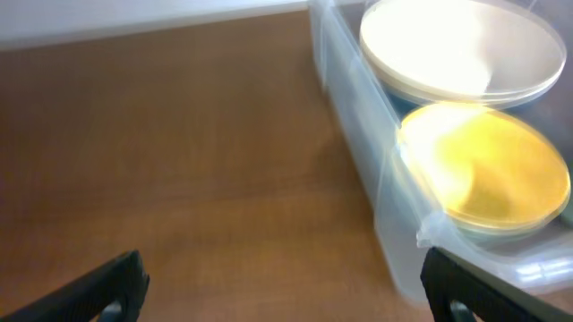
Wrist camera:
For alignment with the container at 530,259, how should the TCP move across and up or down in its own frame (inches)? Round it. The in-plane displacement from the gripper axis to the container at 530,259 amounts to 8 inches to the right and 4 inches down.
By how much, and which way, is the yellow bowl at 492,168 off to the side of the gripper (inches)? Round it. With respect to the gripper tips, the lateral displacement of the yellow bowl at 492,168 is 7 inches to the right.
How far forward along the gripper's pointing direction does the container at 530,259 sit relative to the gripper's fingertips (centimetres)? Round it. To be level with the container at 530,259, the gripper must still advance 11 centimetres.
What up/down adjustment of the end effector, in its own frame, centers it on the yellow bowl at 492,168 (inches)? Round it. In the gripper's frame, the vertical correction needed to align with the yellow bowl at 492,168 is 2 inches down.
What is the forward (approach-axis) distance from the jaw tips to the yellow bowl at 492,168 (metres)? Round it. The gripper's remaining advance to be level with the yellow bowl at 492,168 is 0.16 metres.
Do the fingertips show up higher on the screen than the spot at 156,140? No.
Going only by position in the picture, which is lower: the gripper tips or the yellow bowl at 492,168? The gripper tips are lower in the picture.
